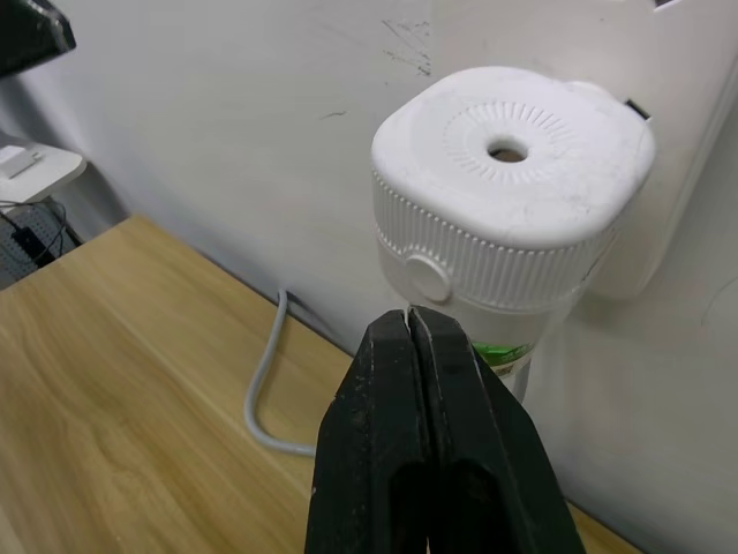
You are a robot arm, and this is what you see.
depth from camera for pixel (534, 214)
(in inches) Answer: ~3.4 in.
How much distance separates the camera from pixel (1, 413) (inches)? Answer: ~14.0 in.
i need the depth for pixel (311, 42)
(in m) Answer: ~0.208 m.
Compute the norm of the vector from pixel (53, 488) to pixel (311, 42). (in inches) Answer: ~13.2 in.
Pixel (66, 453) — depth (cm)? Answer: ~32.4 cm.
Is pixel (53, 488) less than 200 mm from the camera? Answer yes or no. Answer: No.
